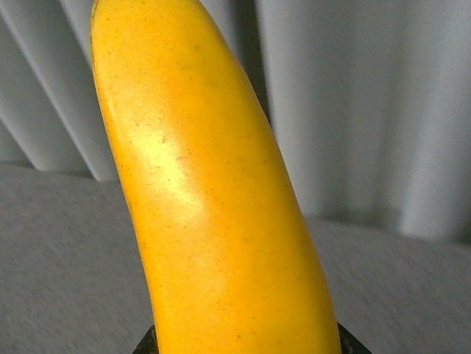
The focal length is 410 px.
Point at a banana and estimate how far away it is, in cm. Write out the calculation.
Location: (216, 256)
Edges: (139, 251), (303, 220)
Span in pixels = √((303 − 139)² + (251 − 220)²) = 167 px
Actual span ≈ 3.2 cm
Depth = focal length × actual span ÷ span in pixels = 410 × 3.2 ÷ 167 = 7.9 cm
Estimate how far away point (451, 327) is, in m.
0.308
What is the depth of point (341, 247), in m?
0.383
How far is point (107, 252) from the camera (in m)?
0.446
